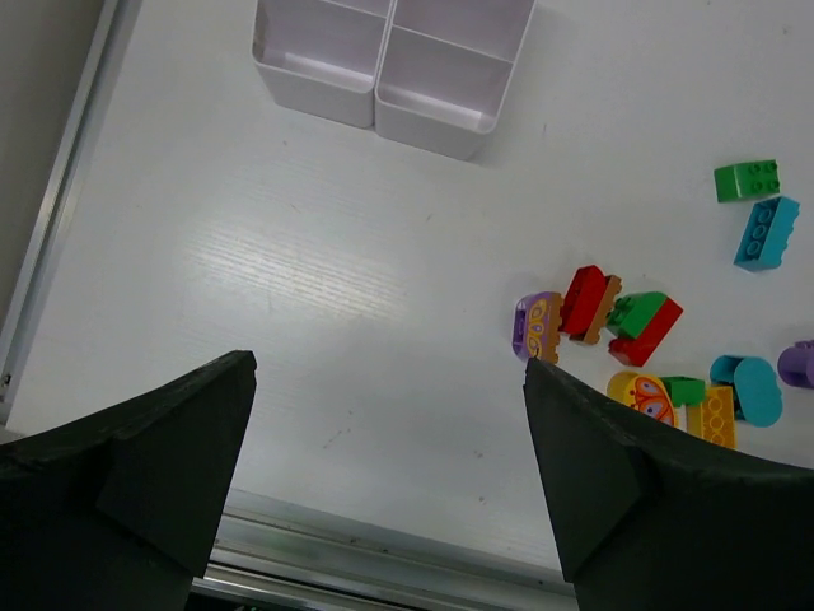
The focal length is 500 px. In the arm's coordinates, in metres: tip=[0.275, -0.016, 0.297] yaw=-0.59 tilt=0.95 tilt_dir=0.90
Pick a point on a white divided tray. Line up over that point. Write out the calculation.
White divided tray: pixel (318, 47)
Where the gripper would land: (363, 349)
Offset right in the image ~ -0.043 m
Offset up in the image ~ 0.249 m
Image right, in the arm's axes = (cos(yaw), sin(yaw)) = (cos(-0.59), sin(-0.59)) = (0.831, -0.556)
Image up, in the arm's axes = (-sin(yaw), cos(yaw)) = (0.556, 0.831)
Move = offset right * image right + offset up * image up = -0.043 * (0.831, -0.556) + 0.249 * (0.556, 0.831) = (0.103, 0.231) m
Target = tip + move = (0.275, -0.016) + (0.103, 0.231) = (0.378, 0.215) m
Distance to move = sqrt(0.103**2 + 0.231**2) = 0.253 m
Lined up to begin with (within 0.02 m)? 0.253 >= 0.02, so no
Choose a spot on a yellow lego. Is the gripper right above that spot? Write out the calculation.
Yellow lego: pixel (710, 420)
Where the gripper would land: (363, 349)
Offset right in the image ~ 0.306 m
Offset up in the image ~ -0.060 m
Image right, in the arm's axes = (cos(yaw), sin(yaw)) = (cos(-0.59), sin(-0.59)) = (0.831, -0.556)
Image up, in the arm's axes = (-sin(yaw), cos(yaw)) = (0.556, 0.831)
Move = offset right * image right + offset up * image up = 0.306 * (0.831, -0.556) + (-0.060) * (0.556, 0.831) = (0.221, -0.220) m
Target = tip + move = (0.275, -0.016) + (0.221, -0.220) = (0.496, -0.236) m
Distance to move = sqrt(0.221**2 + (-0.220)**2) = 0.312 m
Lined up (within 0.02 m)? 0.312 >= 0.02, so no
